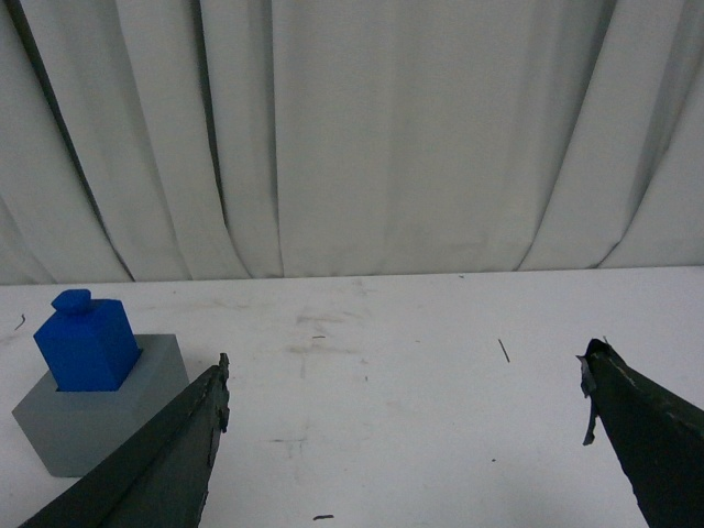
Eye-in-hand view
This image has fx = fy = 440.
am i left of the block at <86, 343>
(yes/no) No
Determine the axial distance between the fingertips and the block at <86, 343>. 16.8 cm from the fingertips.
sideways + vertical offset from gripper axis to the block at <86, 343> Shift 20.1 cm to the left and 13.4 cm down.
